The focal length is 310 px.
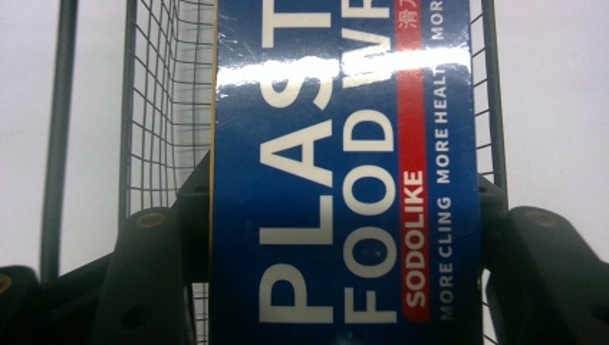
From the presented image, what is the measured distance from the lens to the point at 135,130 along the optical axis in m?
0.192

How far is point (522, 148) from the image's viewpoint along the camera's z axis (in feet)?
0.680

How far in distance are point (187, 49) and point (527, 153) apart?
9.19 inches

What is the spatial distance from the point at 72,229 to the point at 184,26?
14.2cm

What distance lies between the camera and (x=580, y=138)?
0.693 ft

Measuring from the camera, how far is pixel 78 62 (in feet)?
0.632

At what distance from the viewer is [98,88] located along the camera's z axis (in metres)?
0.192

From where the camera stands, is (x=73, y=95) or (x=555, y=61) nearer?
(x=73, y=95)

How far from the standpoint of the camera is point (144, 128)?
18.8 cm

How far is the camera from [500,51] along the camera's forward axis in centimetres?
21.2

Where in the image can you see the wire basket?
[161, 108]

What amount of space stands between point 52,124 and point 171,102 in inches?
2.85

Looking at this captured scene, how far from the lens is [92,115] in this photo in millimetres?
191

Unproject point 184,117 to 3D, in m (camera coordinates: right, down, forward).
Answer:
(-0.075, -0.035, 0.194)

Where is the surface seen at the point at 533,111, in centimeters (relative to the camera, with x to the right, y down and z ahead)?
(15.5, -4.2, 21.0)

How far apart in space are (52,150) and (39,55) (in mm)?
60

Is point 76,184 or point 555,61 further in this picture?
point 555,61
